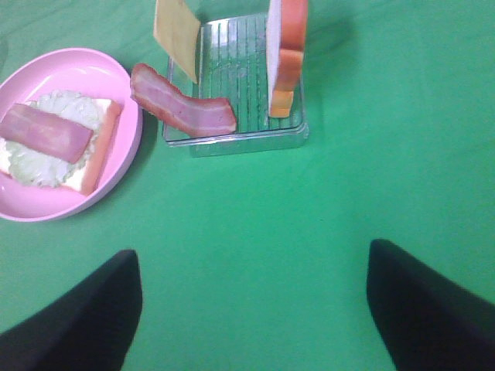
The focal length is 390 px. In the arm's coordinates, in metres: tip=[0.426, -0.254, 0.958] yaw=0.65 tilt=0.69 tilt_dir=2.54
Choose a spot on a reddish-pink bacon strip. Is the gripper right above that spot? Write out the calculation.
Reddish-pink bacon strip: pixel (199, 117)
Going straight down, the gripper lands at: (306, 280)
Offset right in the picture ≈ -0.096 m
Offset up in the picture ≈ 0.153 m
Picture right, in the arm's axes = (cos(yaw), sin(yaw)) = (cos(0.65), sin(0.65)) = (0.796, 0.605)
Picture up, in the arm's axes = (-sin(yaw), cos(yaw)) = (-0.605, 0.796)
Move = offset right · picture right + offset up · picture up = -0.096 · (0.796, 0.605) + 0.153 · (-0.605, 0.796) = (-0.169, 0.064) m
New position = tip + move = (0.426, -0.254) + (-0.169, 0.064) = (0.257, -0.190) m
Distance to move = √((-0.169)² + 0.064²) = 0.181 m
Lined up (within 0.02 m)? 0.181 ≥ 0.02, so no
